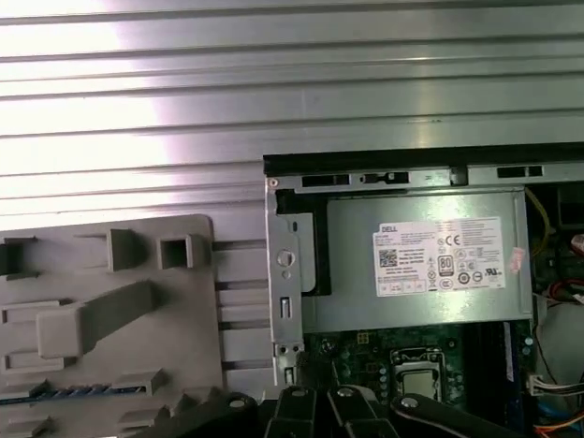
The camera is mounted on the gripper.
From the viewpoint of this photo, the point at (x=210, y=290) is 360 mm away.
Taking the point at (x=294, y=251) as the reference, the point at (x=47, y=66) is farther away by 169 mm.
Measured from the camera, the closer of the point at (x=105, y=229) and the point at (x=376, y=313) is the point at (x=376, y=313).
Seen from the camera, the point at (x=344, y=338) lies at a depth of 354 mm.
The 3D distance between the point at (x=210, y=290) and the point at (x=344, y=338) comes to 138 mm.
